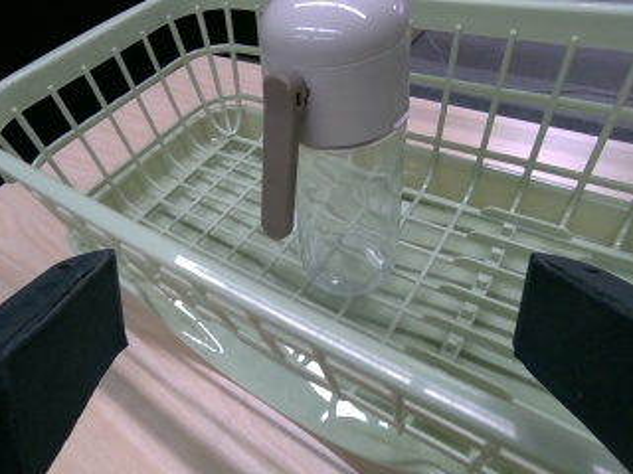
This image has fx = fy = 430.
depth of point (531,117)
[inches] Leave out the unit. 56.3
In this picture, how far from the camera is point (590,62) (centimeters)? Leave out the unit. 163.9
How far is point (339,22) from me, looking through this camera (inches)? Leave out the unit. 5.9
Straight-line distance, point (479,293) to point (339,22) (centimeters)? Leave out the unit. 17.4
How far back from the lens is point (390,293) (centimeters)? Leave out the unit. 26.9
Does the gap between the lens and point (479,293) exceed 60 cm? nope
